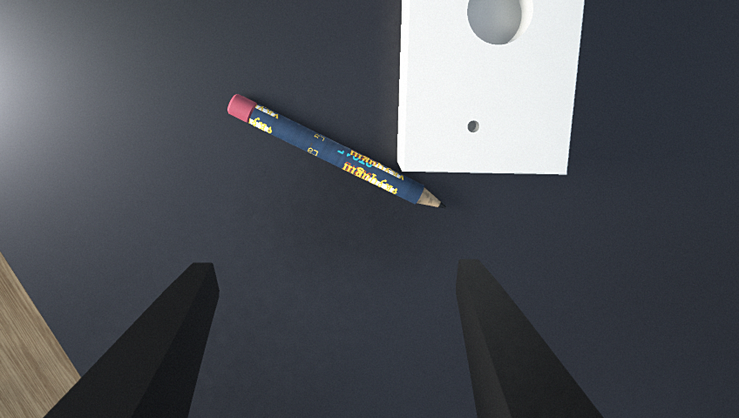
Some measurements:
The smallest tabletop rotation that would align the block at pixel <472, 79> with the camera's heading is 2°.
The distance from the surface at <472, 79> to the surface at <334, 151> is 7.1 centimeters.
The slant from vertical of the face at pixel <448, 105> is 90°.
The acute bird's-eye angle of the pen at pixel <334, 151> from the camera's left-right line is 26°.
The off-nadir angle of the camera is 12°.
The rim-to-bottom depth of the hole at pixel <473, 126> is 0.7 centimeters.
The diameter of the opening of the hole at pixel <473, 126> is 0.5 centimeters.
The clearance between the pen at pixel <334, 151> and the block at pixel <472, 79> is 0.5 centimeters.
